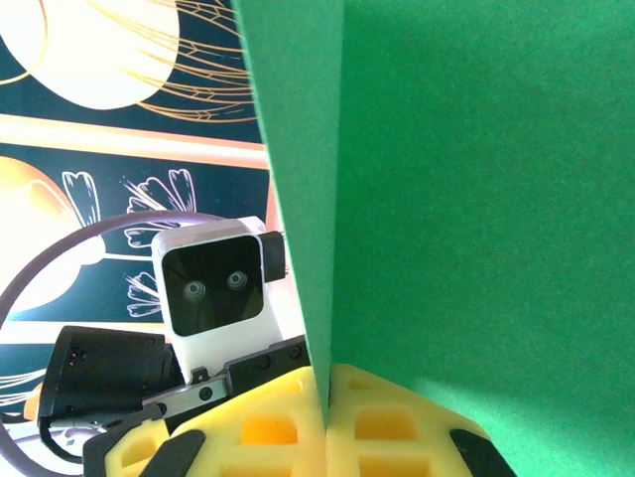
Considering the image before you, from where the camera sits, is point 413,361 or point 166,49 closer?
point 413,361

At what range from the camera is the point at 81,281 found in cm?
67.1

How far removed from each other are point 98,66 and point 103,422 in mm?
574

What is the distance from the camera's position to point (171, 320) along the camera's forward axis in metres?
0.17

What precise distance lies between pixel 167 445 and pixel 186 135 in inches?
25.59

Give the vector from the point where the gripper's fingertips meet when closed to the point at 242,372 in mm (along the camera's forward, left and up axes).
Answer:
(82, 35, -23)

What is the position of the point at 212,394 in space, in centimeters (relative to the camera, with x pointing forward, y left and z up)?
(17.6, 4.7, -6.8)

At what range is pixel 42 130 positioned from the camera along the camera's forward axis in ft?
1.97

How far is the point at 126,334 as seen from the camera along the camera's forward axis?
9.22 inches

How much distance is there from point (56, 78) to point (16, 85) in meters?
0.06

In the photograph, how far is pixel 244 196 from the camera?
2.264 ft

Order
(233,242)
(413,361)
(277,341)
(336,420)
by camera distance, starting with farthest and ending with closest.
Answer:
(277,341)
(233,242)
(413,361)
(336,420)

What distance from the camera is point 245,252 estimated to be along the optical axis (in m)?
0.17

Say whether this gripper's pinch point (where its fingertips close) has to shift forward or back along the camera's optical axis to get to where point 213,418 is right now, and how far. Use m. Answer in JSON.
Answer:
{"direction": "back", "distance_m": 0.026}

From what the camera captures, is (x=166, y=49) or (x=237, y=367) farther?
(x=166, y=49)

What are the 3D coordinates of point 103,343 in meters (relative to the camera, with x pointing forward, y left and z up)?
(0.223, 0.122, -0.057)

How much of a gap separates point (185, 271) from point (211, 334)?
3.4 centimetres

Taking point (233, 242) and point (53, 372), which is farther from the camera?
point (53, 372)

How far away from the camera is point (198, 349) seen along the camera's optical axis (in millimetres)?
177

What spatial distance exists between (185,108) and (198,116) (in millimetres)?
24

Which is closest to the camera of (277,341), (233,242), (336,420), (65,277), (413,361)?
(336,420)

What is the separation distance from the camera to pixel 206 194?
26.63 inches

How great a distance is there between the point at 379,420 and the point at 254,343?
0.414ft

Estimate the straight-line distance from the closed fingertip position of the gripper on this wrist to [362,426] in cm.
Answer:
2.4

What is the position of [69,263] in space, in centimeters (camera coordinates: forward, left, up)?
(65.8, 41.9, -3.6)

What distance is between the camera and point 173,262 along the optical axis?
0.16 meters

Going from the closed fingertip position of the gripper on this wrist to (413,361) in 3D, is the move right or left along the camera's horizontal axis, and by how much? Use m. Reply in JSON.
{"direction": "right", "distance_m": 0.028}
